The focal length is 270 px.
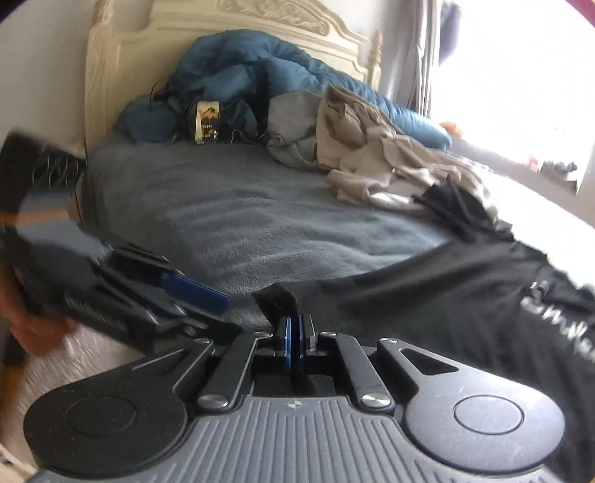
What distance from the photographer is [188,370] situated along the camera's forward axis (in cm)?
6.7

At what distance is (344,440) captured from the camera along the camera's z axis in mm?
46

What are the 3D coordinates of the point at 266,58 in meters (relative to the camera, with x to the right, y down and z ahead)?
(-0.108, -0.727, 0.833)

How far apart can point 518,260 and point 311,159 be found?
0.48 meters

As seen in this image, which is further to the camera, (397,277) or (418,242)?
(418,242)

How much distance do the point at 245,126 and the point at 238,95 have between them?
127 millimetres

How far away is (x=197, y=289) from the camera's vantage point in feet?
0.67

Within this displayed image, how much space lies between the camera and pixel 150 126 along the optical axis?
74.1 cm

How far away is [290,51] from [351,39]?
724 millimetres

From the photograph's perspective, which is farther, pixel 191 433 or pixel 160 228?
pixel 160 228

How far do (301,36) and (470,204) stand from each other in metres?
1.36

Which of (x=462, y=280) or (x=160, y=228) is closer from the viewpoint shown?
(x=462, y=280)

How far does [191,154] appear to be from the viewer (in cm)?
61.9

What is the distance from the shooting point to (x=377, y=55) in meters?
1.56

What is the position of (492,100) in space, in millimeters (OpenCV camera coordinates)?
(1849, -1458, 1817)

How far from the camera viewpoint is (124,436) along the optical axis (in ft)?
0.13

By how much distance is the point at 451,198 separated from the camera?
1.476ft
